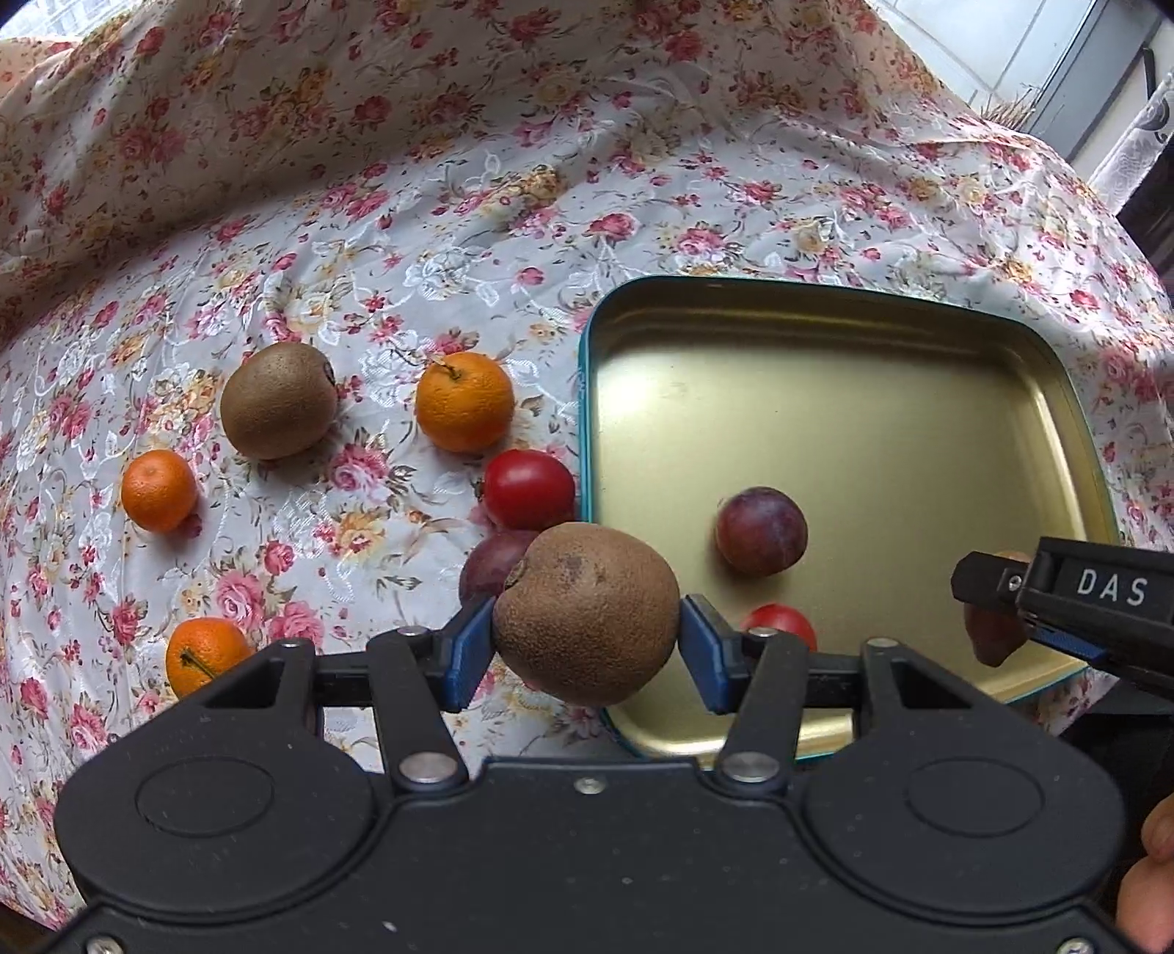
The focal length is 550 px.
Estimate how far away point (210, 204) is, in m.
0.301
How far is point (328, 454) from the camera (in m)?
0.234
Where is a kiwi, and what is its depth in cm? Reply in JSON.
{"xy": [588, 610], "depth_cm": 11.9}
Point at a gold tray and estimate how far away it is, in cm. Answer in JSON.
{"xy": [927, 432], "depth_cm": 25.5}
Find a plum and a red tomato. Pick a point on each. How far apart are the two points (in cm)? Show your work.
Plum: pixel (760, 534), depth ~ 20.3 cm
Red tomato: pixel (527, 492), depth ~ 20.8 cm
Difference across the image ~ 9.1 cm
Depth difference = 20.8 - 20.3 = 0.5 cm
Straight-line distance = sqrt(difference across the image**2 + depth difference**2) = sqrt(9.1**2 + 0.5**2) = 9.1 cm
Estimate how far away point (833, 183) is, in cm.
33.4
